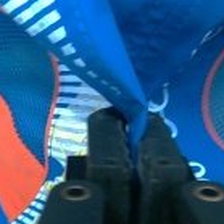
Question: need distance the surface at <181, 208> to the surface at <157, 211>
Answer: 1.1 centimeters

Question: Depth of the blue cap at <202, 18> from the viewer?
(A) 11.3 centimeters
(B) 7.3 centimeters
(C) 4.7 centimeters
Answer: (A)

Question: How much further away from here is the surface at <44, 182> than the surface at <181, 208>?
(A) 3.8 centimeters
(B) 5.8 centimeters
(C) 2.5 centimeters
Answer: (B)

